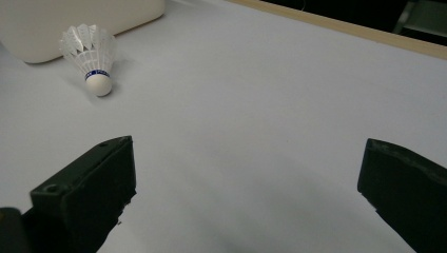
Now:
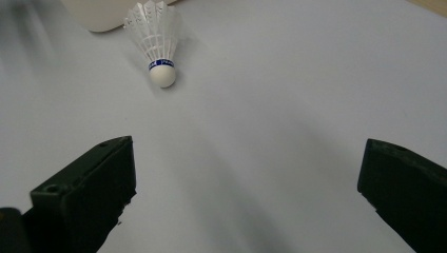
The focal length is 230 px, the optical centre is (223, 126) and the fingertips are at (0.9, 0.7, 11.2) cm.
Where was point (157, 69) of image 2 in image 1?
[92, 78]
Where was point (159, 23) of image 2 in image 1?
[93, 41]
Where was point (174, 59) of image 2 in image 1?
[110, 73]
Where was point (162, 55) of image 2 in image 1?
[97, 67]
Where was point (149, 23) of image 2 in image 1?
[82, 42]
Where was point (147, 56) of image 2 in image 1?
[82, 70]
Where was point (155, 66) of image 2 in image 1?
[90, 76]
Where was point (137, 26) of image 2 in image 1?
[72, 45]
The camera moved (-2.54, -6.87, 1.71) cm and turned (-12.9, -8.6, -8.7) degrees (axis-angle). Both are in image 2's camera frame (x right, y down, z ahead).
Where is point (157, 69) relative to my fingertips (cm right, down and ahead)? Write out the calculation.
In image 1: (92, 78)
Lens distortion: small
With the camera's turn undone = (92, 78) rotated by (12.9, 8.6, 8.7) degrees = (138, 8)
Shift in y = 8 - 69 = -61 px
Pixels from centre = 8 - 126 = -118 px
Depth = (focal length * move down - pixels from centre * move ahead) / shift = (230 * (-6.87) - (-118) * 1.71) / (-61) = (-1580.1 - (-201.78)) / (-61) = -1378.32 / (-61) = 22.6 cm
Right of the camera = (x - centre x) * depth / focal length = (157 - 223) * 22.6 / 230 = -6.5 cm
Down from the camera = (y - centre y) * depth / focal length = (69 - 126) * 22.6 / 230 = -5.6 cm
Offset = (right, down, depth) - fingertips = (-6.5, -5.6, 22.6) - (0.9, 0.7, 11.2) = (-7.4, -6.3, 11.4) cm
Between the fingers? no
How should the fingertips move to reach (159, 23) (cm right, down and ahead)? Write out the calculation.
In image 1: (93, 41)
Lens distortion: small
With the camera's turn undone = (93, 41) rotated by (12.9, 8.6, 8.7) degrees = (141, -34)
Shift in y = -34 - 23 = -57 px
Pixels from centre = -34 - 126 = -160 px
Depth = (focal length * move down - pixels from centre * move ahead) / shift = (230 * (-6.87) - (-160) * 1.71) / (-57) = (-1580.1 - (-273.6)) / (-57) = -1306.5 / (-57) = 22.9 cm
Right of the camera = (x - centre x) * depth / focal length = (159 - 223) * 22.9 / 230 = -6.4 cm
Down from the camera = (y - centre y) * depth / focal length = (23 - 126) * 22.9 / 230 = -10.3 cm
Offset = (right, down, depth) - fingertips = (-6.4, -10.3, 22.9) - (0.9, 0.7, 11.2) = (-7.3, -11.0, 11.7) cm
Between the fingers? no
